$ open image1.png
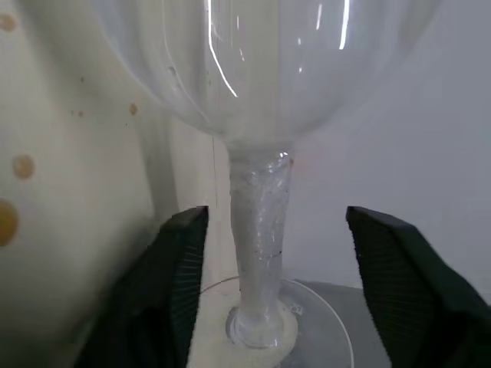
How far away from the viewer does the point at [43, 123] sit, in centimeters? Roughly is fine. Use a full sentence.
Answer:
In this image, the depth of the point at [43, 123] is roughly 6 cm.
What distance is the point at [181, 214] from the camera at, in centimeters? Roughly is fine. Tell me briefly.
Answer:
The point at [181, 214] is at a depth of 9 cm.
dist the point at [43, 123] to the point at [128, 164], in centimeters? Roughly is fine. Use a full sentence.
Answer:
The actual distance between the point at [43, 123] and the point at [128, 164] is close to 3 cm.
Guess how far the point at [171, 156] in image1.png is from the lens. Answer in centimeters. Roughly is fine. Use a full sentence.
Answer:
From where the picture was taken, the point at [171, 156] in image1.png is about 11 cm away.
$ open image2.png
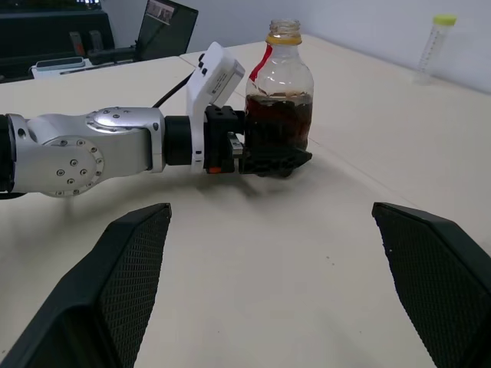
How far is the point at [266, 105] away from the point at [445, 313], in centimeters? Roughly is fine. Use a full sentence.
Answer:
Measured in 3D, the distance from the point at [266, 105] to the point at [445, 313] is 23 cm.
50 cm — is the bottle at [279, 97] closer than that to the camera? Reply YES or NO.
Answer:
YES
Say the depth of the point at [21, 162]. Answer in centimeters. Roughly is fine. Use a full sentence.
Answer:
The estimated depth of the point at [21, 162] from the camera is 21 cm.
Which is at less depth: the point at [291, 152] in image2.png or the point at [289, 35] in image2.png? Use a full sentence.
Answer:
When the point at [291, 152] in image2.png and the point at [289, 35] in image2.png are compared by distance to the camera, the closer is the point at [289, 35] in image2.png.
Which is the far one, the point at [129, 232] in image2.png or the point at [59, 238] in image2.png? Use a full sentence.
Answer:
Between the point at [129, 232] in image2.png and the point at [59, 238] in image2.png, the one lying at greater depth is the point at [59, 238] in image2.png.
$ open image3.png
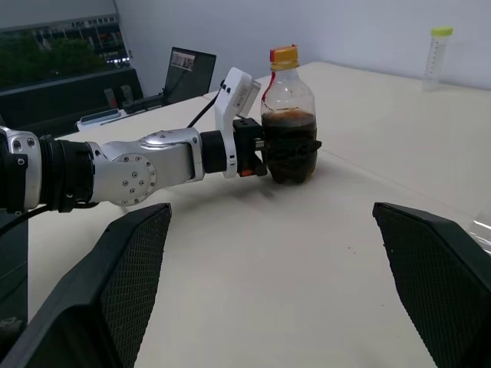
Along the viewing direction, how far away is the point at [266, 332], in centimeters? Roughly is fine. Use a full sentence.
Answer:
The estimated depth of the point at [266, 332] from the camera is 23 cm.
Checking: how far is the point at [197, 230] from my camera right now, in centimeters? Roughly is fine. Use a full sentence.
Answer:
The range from the camera to the point at [197, 230] is 33 cm.
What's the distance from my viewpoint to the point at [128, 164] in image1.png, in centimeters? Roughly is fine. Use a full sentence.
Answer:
The camera depth at the point at [128, 164] in image1.png is 9 cm.
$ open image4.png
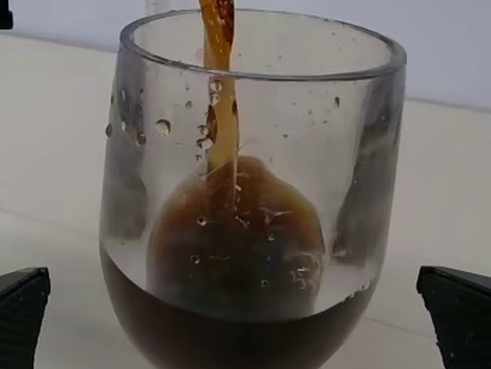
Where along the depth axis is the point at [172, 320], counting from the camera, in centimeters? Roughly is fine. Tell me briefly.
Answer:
The depth of the point at [172, 320] is 13 cm.
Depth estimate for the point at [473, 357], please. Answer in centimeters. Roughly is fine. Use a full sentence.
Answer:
In this image, the depth of the point at [473, 357] is roughly 9 cm.
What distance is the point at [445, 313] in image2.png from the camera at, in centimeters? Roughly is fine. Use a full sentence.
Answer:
The point at [445, 313] in image2.png has a depth from the camera of 7 cm.
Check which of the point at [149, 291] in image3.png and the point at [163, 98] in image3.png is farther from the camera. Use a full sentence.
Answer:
When the point at [149, 291] in image3.png and the point at [163, 98] in image3.png are compared by camera distance, the farther is the point at [163, 98] in image3.png.
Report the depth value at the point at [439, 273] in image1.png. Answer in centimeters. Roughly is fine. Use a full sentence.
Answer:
Looking through the camera, the point at [439, 273] in image1.png is about 6 cm away.
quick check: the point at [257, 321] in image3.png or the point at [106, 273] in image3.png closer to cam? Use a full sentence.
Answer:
Of the point at [257, 321] in image3.png and the point at [106, 273] in image3.png, the lower depth value goes to the point at [106, 273] in image3.png.
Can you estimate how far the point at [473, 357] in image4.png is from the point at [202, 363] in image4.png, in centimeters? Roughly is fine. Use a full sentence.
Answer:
The distance from the point at [202, 363] in image4.png to the point at [473, 357] in image4.png is 7 cm.
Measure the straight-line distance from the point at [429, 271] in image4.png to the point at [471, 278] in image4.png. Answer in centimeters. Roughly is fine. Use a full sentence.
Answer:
The point at [429, 271] in image4.png and the point at [471, 278] in image4.png sit about 1 cm from each other.
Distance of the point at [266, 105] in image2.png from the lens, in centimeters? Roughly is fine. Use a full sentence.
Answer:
The point at [266, 105] in image2.png lies at roughly 28 cm from the camera.
